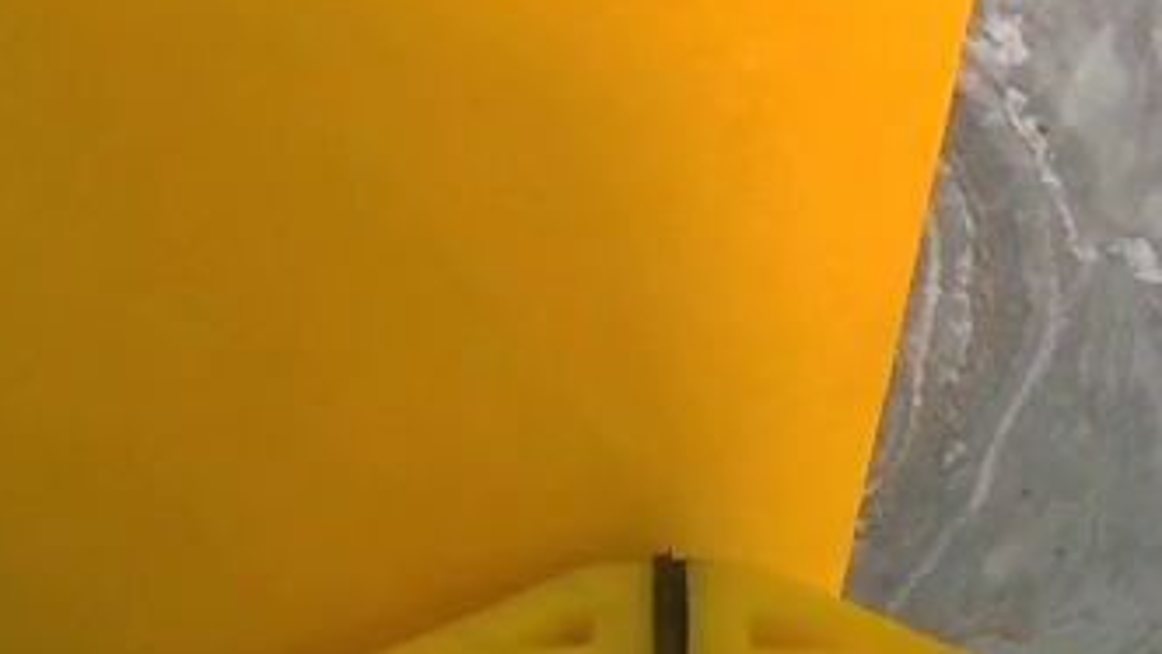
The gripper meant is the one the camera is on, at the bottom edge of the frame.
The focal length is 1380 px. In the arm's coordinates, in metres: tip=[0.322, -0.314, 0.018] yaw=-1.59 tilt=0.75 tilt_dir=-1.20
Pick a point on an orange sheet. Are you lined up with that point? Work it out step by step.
Orange sheet: at (236, 36)
Spot straight below the gripper: (648, 632)
Gap right in the image ≈ -0.028 m
Gap up in the image ≈ 0.043 m
Image right, in the arm's axes = (cos(yaw), sin(yaw)) = (cos(-1.59), sin(-1.59)) = (-0.019, -1.000)
Image up, in the arm's axes = (-sin(yaw), cos(yaw)) = (1.000, -0.019)
Move = gap right × image right + gap up × image up = -0.028 × (-0.019, -1.000) + 0.043 × (1.000, -0.019) = (0.044, 0.027) m
New position = tip + move = (0.322, -0.314) + (0.044, 0.027) = (0.366, -0.287) m
Length of the move = √(0.044² + 0.027²) = 0.052 m
Lined up (within 0.02 m)? 0.052 ≥ 0.02, so no
